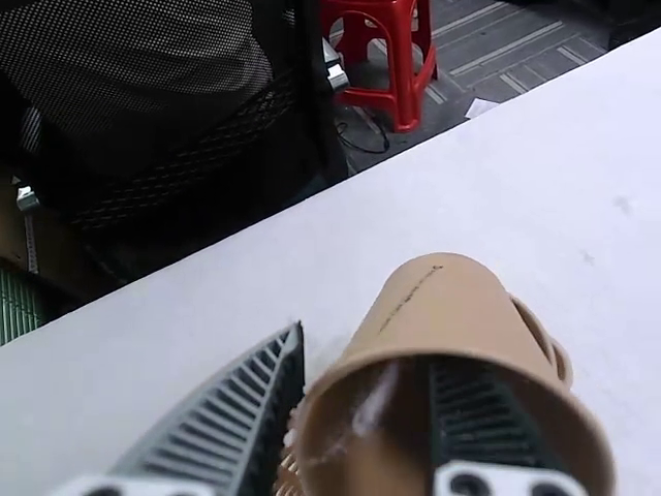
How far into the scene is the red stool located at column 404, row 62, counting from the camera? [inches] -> 40.5 in
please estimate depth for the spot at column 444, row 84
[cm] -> 123.9 cm
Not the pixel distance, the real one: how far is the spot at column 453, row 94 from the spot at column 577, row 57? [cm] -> 34.9 cm
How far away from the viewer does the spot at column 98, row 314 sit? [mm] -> 378 mm
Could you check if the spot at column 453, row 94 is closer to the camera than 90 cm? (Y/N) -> N
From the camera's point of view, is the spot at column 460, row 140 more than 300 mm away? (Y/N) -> Y
